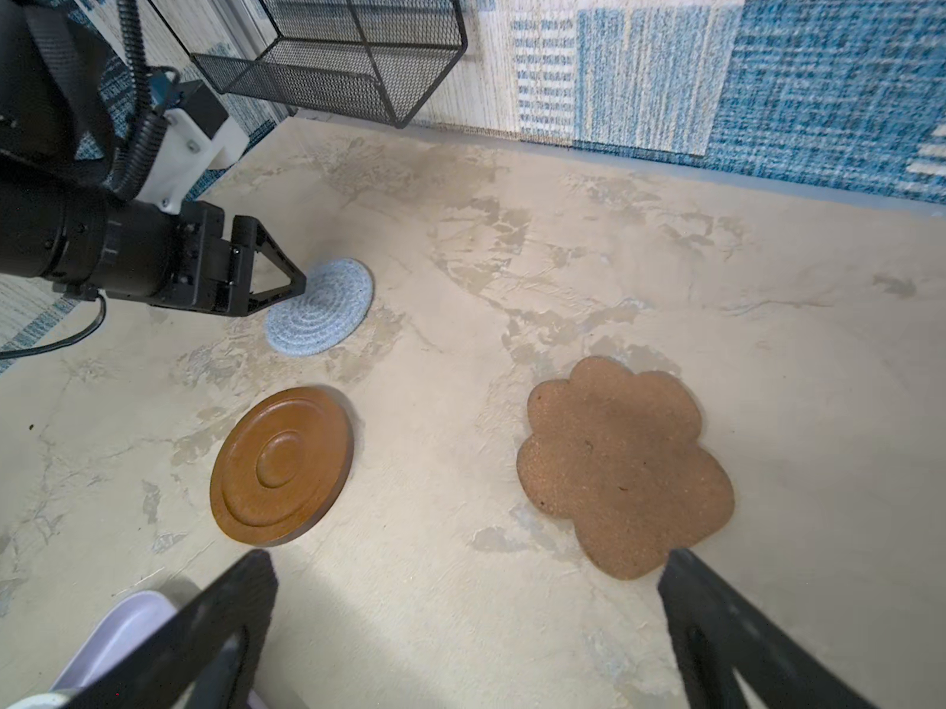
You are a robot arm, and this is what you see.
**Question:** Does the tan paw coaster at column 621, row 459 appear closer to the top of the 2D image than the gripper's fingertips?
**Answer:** yes

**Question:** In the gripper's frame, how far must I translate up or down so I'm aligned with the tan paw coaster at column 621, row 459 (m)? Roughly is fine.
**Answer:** down by 0.08

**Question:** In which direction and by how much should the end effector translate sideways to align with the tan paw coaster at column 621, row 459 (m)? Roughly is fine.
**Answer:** right by 0.10

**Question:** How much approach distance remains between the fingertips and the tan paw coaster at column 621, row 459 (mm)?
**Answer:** 126

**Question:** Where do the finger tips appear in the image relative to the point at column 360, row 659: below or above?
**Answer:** above

